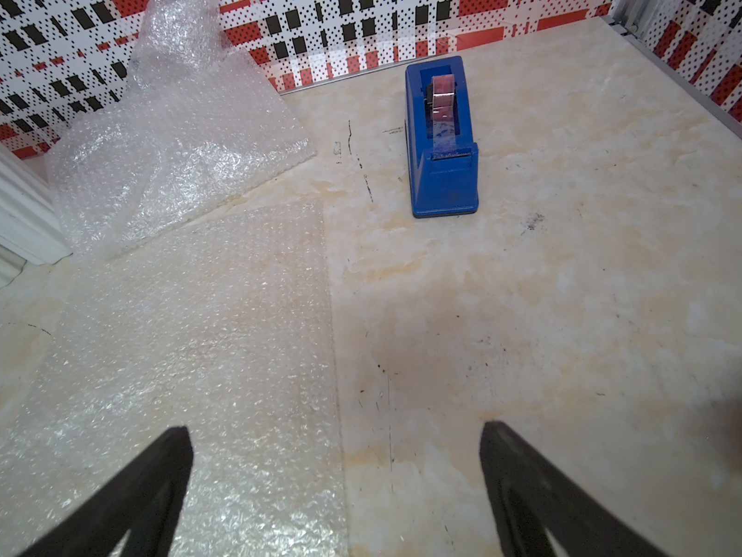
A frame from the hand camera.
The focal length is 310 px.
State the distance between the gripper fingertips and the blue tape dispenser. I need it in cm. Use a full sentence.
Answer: The Euclidean distance from the gripper fingertips to the blue tape dispenser is 27.3 centimeters.
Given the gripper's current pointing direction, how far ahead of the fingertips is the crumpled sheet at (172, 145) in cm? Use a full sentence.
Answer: The axial distance from the jaws to the crumpled sheet is 31.9 centimeters.
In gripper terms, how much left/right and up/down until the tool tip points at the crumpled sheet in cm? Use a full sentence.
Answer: The end effector points straight at the crumpled sheet after shifting 18.8 centimeters left and 5.2 centimeters up.
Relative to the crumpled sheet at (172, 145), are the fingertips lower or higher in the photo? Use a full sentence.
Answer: In the photo, the fingertips appear lower than the crumpled sheet at (172, 145).
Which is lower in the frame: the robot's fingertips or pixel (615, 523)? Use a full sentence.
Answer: In the frame, pixel (615, 523) appears lower than the robot's fingertips.
